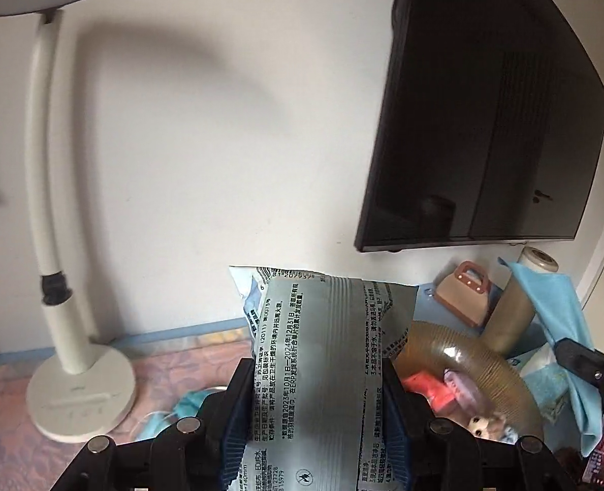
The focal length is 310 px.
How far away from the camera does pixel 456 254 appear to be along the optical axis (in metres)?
0.643

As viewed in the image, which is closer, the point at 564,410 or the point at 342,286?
the point at 342,286

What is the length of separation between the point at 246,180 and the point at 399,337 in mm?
313

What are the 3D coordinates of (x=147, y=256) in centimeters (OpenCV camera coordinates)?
(-19.7, 0.9, 36.4)

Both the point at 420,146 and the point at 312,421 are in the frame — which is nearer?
the point at 312,421

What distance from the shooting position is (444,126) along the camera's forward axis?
0.336 metres

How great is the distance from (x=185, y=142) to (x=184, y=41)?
121 mm

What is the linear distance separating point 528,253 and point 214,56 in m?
0.488

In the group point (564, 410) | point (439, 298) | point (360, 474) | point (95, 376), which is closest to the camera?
point (360, 474)

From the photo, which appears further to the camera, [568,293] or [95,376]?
[95,376]

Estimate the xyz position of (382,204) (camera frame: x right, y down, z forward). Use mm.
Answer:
(92, -49, 353)

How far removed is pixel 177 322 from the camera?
423 mm

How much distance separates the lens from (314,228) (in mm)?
457

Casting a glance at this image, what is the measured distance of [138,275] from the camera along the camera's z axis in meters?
0.368

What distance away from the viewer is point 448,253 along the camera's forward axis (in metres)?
0.628

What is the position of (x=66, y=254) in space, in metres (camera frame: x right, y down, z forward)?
(-0.293, 0.000, 0.309)

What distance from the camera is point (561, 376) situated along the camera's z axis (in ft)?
1.064

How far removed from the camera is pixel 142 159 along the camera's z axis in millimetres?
313

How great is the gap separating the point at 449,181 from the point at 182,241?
0.358 m

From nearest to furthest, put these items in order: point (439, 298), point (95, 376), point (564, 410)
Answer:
point (95, 376) < point (564, 410) < point (439, 298)

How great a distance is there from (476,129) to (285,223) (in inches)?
11.80

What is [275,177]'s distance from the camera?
396mm

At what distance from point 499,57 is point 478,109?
9.7 centimetres
